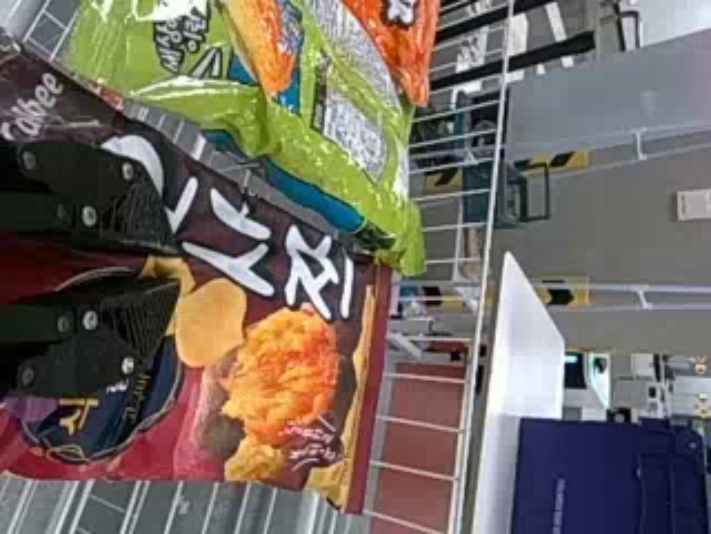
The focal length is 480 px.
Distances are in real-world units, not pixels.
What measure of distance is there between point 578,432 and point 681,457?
0.177 metres

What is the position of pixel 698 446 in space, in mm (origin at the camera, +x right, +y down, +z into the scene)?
(607, 317, 873)

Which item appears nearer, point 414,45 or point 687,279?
point 414,45

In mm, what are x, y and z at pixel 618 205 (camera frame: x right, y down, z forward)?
(1086, -253, 2028)

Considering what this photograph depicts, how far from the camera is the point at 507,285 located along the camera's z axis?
1.131 m

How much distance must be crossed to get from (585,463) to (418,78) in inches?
35.54

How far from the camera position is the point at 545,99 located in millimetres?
2360

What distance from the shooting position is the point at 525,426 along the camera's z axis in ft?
3.553

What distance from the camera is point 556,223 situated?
2157mm

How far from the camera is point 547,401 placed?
4.174ft

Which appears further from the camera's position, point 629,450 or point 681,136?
point 681,136

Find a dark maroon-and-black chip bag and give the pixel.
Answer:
(281,379)

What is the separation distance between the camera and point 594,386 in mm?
2807

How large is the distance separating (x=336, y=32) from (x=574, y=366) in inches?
115.49

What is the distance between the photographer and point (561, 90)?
2.325m

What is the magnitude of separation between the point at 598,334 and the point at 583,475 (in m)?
1.444

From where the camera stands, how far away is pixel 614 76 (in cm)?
219.3

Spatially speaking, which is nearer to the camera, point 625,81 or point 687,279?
point 687,279
